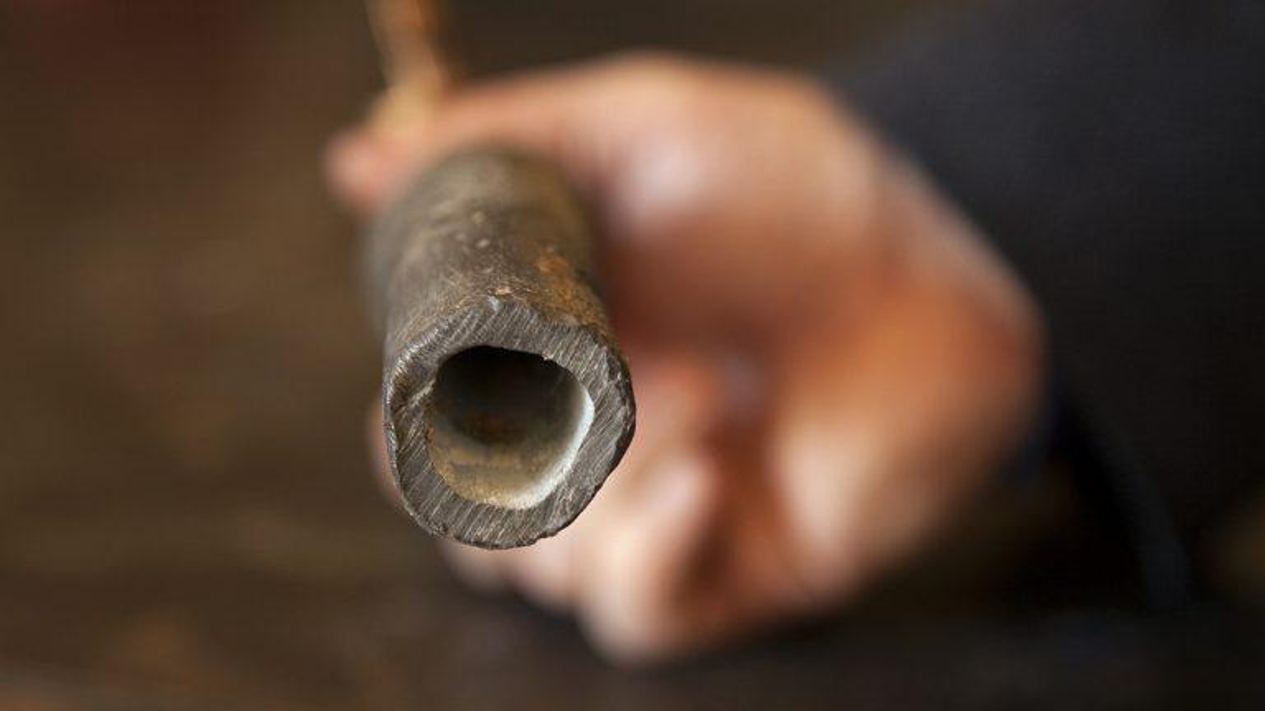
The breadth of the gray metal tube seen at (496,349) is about 3 cm.
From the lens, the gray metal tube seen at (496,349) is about 32 cm away.
